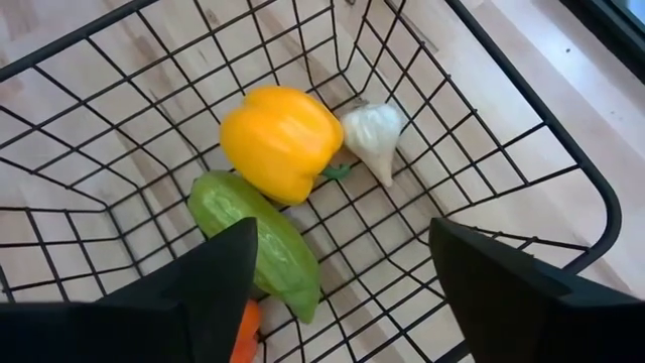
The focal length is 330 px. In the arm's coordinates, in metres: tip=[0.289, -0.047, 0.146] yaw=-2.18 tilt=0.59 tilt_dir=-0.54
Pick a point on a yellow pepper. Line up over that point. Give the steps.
Yellow pepper: pixel (282, 141)
Where the gripper would land: (343, 247)
Offset right in the picture ≈ -0.038 m
Offset up in the picture ≈ 0.062 m
Picture right, in the arm's axes = (cos(yaw), sin(yaw)) = (cos(-2.18), sin(-2.18)) = (-0.572, -0.820)
Picture up, in the arm's axes = (-sin(yaw), cos(yaw)) = (0.820, -0.572)
Move = offset right · picture right + offset up · picture up = -0.038 · (-0.572, -0.820) + 0.062 · (0.820, -0.572) = (0.073, -0.004) m
New position = tip + move = (0.289, -0.047) + (0.073, -0.004) = (0.362, -0.051) m
Length of the move = √(0.073² + (-0.004)²) = 0.073 m
Lined up to begin with (within 0.02 m)? 0.073 ≥ 0.02, so no
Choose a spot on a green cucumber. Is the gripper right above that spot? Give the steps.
Green cucumber: pixel (279, 248)
Where the gripper would land: (343, 247)
Offset right in the picture ≈ -0.044 m
Offset up in the picture ≈ -0.002 m
Picture right, in the arm's axes = (cos(yaw), sin(yaw)) = (cos(-2.18), sin(-2.18)) = (-0.572, -0.820)
Picture up, in the arm's axes = (-sin(yaw), cos(yaw)) = (0.820, -0.572)
Move = offset right · picture right + offset up · picture up = -0.044 · (-0.572, -0.820) + (-0.002) · (0.820, -0.572) = (0.024, 0.037) m
New position = tip + move = (0.289, -0.047) + (0.024, 0.037) = (0.313, -0.010) m
Length of the move = √(0.024² + 0.037²) = 0.044 m
Lined up (within 0.02 m)? 0.044 ≥ 0.02, so no
